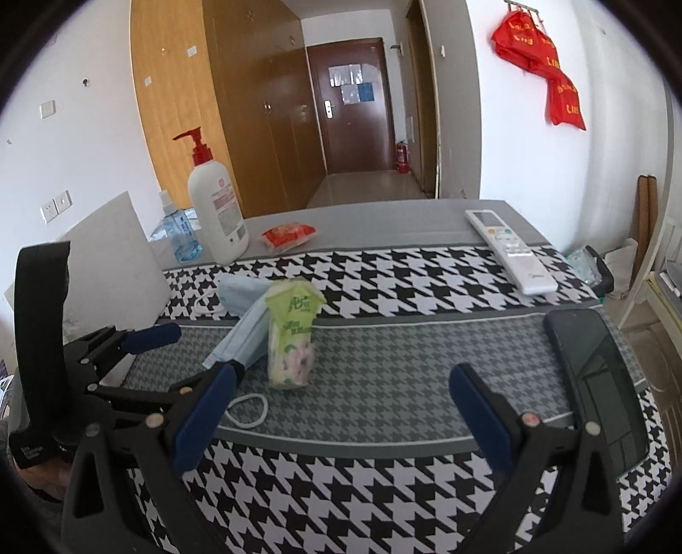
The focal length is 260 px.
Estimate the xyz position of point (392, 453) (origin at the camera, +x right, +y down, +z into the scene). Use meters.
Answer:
(0.031, 0.100, 0.136)

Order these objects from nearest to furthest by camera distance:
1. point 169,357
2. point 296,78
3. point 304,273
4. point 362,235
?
point 169,357, point 304,273, point 362,235, point 296,78

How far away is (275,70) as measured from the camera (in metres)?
1.62

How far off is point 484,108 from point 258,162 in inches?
54.16

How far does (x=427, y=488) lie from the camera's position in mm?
113

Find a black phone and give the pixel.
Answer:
(596, 375)

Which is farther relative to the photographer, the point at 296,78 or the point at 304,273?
the point at 296,78

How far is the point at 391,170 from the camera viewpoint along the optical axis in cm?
339.3

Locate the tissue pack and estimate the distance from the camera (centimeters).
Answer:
(292, 336), 16.8 centimeters

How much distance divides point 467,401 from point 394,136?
3.80 meters

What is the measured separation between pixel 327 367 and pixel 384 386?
0.05m

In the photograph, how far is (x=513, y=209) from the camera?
14.78 inches

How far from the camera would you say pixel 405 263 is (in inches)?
11.33

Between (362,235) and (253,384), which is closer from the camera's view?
(253,384)

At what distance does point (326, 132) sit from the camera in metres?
3.18

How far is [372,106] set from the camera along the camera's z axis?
2.88m

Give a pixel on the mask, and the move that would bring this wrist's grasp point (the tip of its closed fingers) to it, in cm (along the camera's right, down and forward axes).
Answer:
[249,332], offset (-7.0, -0.5, 5.6)

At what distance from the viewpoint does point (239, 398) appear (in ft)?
0.58

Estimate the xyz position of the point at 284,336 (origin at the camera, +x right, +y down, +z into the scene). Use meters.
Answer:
(-0.039, 0.031, 0.171)

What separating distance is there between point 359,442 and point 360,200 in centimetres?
264.6
